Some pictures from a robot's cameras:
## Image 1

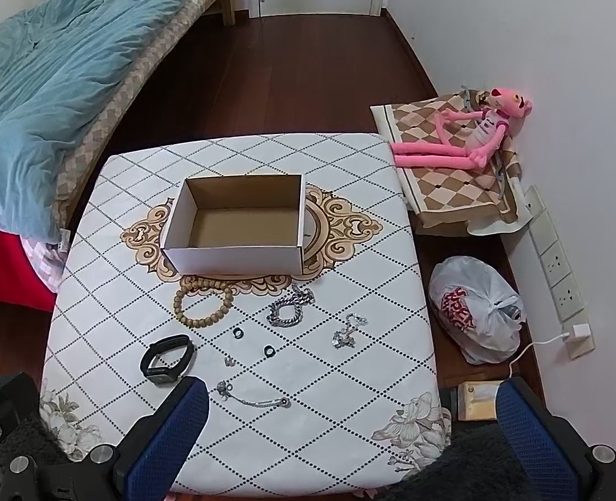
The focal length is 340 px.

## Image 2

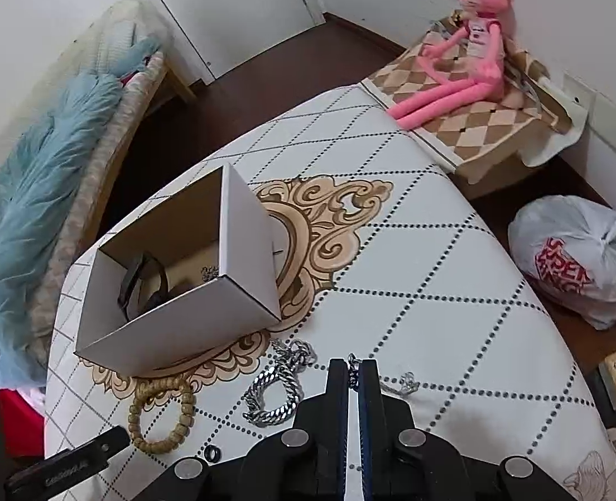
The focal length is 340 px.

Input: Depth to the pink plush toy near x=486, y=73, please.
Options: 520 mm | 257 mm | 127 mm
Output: 520 mm
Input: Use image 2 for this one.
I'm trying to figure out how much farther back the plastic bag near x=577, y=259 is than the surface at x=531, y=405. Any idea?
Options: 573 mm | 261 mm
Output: 261 mm
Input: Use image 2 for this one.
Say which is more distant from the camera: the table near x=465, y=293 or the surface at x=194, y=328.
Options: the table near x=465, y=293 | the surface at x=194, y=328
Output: the surface at x=194, y=328
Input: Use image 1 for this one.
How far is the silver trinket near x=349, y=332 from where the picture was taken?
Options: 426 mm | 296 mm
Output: 426 mm
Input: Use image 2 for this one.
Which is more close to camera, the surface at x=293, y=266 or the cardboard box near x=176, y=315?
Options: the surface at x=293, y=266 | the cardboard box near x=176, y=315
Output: the cardboard box near x=176, y=315
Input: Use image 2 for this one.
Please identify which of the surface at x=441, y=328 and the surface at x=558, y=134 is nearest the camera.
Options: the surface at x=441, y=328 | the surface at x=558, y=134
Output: the surface at x=441, y=328
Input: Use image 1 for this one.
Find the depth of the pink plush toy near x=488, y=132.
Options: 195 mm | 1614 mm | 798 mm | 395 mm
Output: 798 mm
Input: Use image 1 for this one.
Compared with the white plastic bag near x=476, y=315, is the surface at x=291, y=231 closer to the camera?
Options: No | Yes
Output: Yes
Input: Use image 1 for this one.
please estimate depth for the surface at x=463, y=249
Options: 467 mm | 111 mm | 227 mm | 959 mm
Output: 959 mm
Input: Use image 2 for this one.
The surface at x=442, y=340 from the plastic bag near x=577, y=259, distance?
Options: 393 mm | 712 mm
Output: 393 mm
